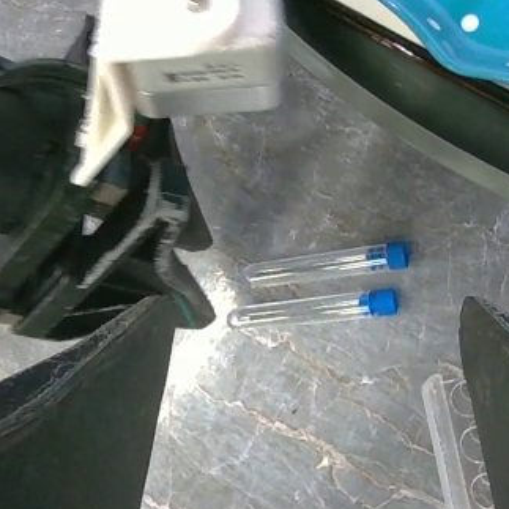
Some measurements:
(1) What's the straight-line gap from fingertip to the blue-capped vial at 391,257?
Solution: ~15 centimetres.
